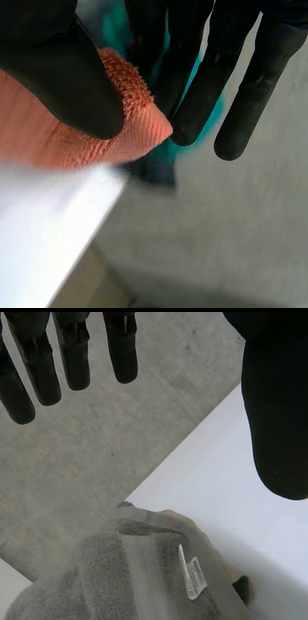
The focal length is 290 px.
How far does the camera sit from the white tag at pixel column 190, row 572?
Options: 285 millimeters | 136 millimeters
285 millimeters

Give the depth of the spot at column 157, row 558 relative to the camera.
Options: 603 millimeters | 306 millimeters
306 millimeters

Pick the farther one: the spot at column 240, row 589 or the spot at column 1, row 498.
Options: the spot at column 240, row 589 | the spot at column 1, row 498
the spot at column 1, row 498

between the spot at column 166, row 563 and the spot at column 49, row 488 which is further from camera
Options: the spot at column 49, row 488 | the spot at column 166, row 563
the spot at column 49, row 488

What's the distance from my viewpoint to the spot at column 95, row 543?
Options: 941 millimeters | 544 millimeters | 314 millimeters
314 millimeters

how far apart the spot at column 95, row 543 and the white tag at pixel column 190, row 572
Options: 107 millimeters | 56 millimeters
107 millimeters

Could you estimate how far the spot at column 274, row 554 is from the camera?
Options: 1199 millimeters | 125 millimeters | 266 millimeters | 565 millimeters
266 millimeters

